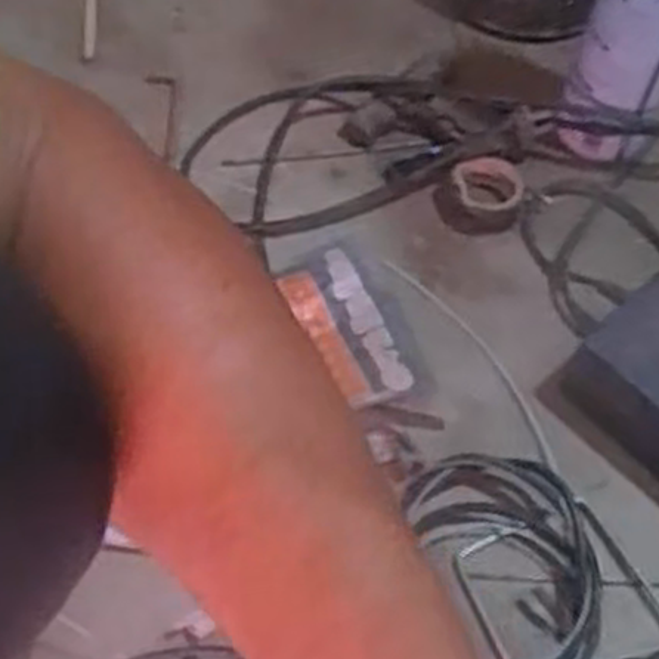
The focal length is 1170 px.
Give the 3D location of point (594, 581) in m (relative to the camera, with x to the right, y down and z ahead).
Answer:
(0.141, 0.134, 0.646)

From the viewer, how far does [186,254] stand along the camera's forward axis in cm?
32.4

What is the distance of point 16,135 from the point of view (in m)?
0.322

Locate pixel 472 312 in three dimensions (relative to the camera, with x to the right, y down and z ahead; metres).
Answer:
(0.089, -0.011, 0.744)

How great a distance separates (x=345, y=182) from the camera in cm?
79.1

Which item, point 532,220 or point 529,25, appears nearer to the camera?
point 532,220

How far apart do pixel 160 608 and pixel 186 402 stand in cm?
33.8

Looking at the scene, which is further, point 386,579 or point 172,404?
point 172,404

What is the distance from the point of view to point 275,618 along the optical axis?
11.31 inches

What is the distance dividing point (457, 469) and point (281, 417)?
1.281 feet

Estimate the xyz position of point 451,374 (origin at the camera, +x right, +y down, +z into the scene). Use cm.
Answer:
(7.3, 2.7, 71.7)

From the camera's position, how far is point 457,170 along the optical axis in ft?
2.529

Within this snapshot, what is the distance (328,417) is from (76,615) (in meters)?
0.368

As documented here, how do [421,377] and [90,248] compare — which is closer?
[90,248]

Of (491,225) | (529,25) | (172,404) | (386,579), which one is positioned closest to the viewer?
(386,579)

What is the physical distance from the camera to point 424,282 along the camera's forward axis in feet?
2.461

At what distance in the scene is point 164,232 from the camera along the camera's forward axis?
0.326 meters

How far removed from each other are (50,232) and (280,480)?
3.72 inches

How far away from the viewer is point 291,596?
28.6cm

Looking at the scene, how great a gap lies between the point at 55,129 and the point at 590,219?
524 mm

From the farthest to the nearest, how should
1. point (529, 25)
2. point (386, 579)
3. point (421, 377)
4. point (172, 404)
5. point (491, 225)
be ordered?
point (529, 25) > point (491, 225) > point (421, 377) > point (172, 404) > point (386, 579)

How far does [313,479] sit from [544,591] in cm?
39.0

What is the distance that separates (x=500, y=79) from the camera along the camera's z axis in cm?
82.4
